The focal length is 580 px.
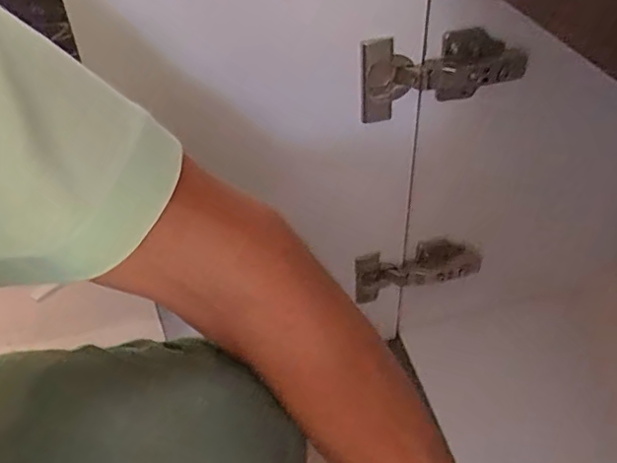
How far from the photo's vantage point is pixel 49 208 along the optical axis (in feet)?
0.672

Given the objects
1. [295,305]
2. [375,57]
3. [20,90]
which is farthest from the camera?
[375,57]

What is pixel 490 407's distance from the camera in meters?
0.564

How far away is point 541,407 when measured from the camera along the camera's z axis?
0.564m

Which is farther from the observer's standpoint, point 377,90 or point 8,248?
point 377,90

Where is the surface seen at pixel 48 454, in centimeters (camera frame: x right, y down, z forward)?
(-10.6, 9.1, 23.4)

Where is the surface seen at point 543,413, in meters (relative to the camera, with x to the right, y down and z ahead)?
(0.228, 0.176, 0.558)

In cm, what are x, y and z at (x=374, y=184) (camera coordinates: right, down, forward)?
(5.9, -4.2, 51.3)

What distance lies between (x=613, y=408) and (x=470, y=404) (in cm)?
13.7

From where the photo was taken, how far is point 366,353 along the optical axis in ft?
0.842

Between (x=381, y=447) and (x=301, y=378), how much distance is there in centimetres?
4.9

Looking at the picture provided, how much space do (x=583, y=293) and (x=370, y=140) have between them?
12.87 inches

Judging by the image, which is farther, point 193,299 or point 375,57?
point 375,57

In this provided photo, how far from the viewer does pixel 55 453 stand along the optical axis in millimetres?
234

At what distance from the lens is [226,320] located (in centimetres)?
25.6

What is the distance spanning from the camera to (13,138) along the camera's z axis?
0.649 feet

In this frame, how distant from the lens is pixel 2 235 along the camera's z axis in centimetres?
20.6

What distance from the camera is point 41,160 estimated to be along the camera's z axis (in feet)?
0.672

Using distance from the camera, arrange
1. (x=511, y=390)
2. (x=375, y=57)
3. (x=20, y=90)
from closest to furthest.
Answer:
(x=20, y=90)
(x=375, y=57)
(x=511, y=390)

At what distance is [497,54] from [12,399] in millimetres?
381

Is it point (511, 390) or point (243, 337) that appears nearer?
point (243, 337)

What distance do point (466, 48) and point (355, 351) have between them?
26.5 centimetres

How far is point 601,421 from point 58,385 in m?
0.497
